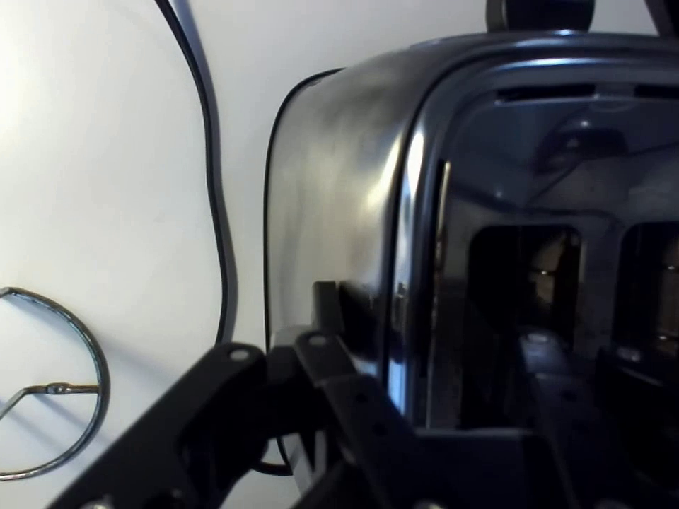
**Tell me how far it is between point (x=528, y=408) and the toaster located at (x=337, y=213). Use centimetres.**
Straight line: 9.4 cm.

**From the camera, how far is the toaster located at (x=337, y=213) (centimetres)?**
The camera is 17.7 cm from the toaster located at (x=337, y=213).

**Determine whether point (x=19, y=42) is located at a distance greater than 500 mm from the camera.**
No.

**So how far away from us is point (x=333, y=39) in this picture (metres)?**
That's 0.311 m.

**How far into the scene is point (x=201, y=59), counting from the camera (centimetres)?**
Looks like 30.0 cm.

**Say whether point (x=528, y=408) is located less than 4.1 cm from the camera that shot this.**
No.

